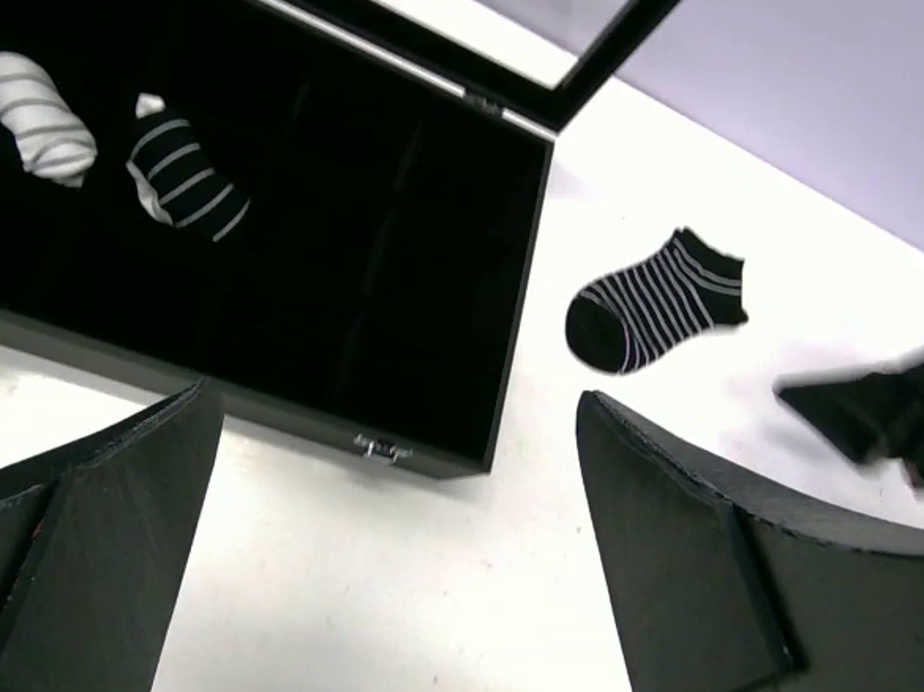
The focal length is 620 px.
In this view, are the fingertips located to the left of the striped sock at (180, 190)?
a: Yes b: No
Answer: b
Which is it in the photo: is the box at (353, 319) to the left or to the right of the striped sock?
a: left b: right
Answer: b
In this photo, would you say the box at (353, 319) is down or up from the striped sock?
a: down b: up
Answer: a
